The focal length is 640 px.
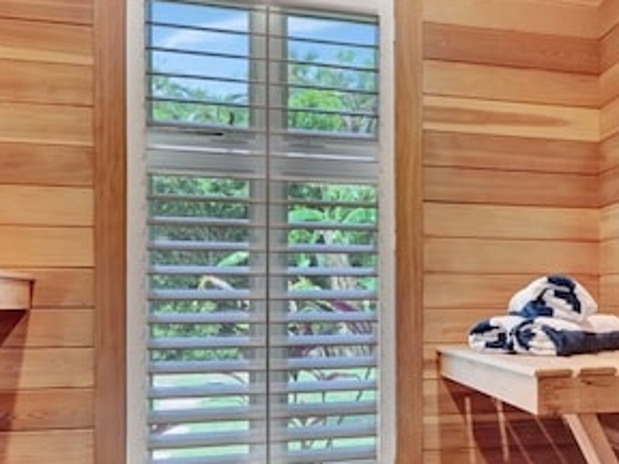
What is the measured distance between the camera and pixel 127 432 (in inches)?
74.0

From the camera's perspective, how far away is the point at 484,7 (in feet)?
6.75

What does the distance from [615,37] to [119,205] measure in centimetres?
156

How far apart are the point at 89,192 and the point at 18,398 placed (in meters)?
0.59

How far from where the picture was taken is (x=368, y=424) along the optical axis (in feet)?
6.21

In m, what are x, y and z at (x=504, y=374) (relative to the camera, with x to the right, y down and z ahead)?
(0.42, 0.31, 1.31)

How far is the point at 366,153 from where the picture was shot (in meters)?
2.00

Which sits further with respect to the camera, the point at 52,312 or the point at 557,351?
the point at 52,312

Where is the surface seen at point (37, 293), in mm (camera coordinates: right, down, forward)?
(-701, 178, 1924)

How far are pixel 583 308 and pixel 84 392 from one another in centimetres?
136

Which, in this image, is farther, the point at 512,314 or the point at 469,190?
the point at 469,190

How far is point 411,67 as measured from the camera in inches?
79.3

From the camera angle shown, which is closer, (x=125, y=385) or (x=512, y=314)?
(x=512, y=314)

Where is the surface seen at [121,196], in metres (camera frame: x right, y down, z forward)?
(-0.49, -0.08, 1.94)

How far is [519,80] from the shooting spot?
2038 mm

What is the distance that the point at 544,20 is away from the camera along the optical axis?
2.06m

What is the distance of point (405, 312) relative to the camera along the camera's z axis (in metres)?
1.92

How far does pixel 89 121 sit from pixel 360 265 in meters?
0.82

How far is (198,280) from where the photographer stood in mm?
1916

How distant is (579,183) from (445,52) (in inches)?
23.5

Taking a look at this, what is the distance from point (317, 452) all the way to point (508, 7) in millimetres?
1517
